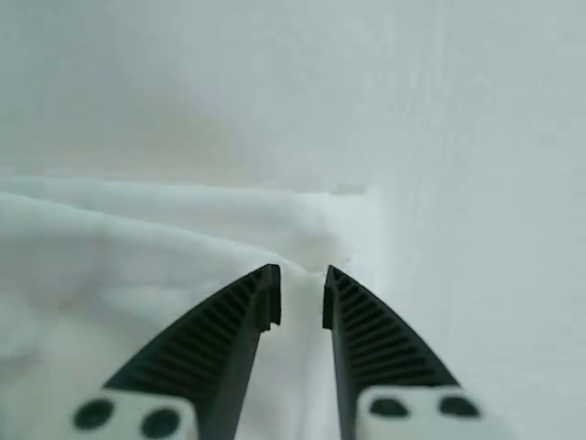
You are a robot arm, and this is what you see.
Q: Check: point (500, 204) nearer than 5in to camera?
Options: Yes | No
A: No
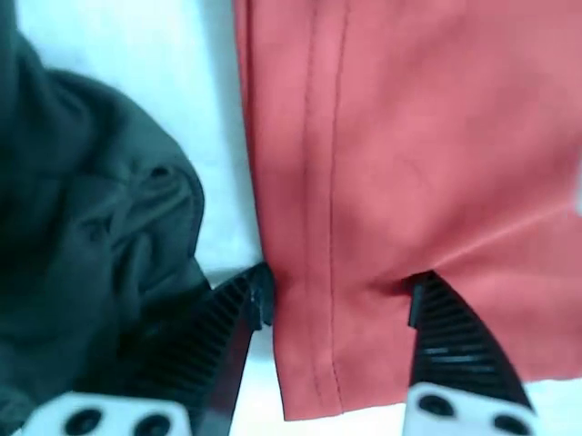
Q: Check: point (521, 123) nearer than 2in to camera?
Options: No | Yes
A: No
